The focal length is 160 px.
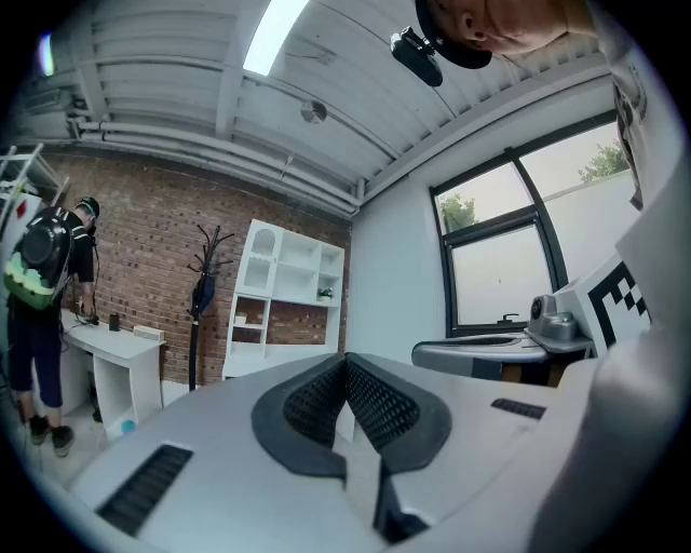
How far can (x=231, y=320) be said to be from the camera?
1107 mm

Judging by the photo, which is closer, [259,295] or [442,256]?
[259,295]

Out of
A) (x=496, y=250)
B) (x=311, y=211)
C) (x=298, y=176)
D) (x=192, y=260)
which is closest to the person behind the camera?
(x=496, y=250)

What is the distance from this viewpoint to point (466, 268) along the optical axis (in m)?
1.303

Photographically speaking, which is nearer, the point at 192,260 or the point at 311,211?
the point at 192,260

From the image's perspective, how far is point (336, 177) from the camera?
2087 mm

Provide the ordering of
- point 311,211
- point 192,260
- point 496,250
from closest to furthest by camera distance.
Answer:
point 496,250, point 192,260, point 311,211

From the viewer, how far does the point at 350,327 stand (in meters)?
1.986

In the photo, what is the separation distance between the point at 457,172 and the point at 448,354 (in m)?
2.095

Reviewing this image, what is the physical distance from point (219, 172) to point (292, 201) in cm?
95.9

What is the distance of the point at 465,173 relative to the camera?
1369 millimetres

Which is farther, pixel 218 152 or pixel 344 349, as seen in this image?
pixel 344 349

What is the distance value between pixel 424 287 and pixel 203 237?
2136 millimetres

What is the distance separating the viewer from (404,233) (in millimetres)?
1627

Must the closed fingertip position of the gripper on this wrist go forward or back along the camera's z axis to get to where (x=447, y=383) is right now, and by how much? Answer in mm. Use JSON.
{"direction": "back", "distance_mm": 52}

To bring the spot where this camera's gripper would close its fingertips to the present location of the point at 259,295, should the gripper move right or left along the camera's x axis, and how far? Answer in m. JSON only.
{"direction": "left", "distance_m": 0.709}

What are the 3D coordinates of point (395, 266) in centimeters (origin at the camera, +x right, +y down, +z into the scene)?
(52.3, -8.0, 163.6)

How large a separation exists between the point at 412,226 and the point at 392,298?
2.498 ft

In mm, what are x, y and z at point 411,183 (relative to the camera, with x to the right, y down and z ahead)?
(763, -1036, 1649)

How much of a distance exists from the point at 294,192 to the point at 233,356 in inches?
71.74

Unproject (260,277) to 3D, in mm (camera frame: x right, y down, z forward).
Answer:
(-712, 26, 1300)

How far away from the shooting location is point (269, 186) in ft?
5.830

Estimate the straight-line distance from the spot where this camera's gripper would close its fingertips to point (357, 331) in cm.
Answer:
187.4

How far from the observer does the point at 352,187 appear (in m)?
2.243

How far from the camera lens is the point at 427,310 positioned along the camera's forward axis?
126.7 centimetres

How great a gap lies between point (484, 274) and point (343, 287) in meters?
1.575

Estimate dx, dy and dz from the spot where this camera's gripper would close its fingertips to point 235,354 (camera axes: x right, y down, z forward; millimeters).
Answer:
(-885, 600, 991)
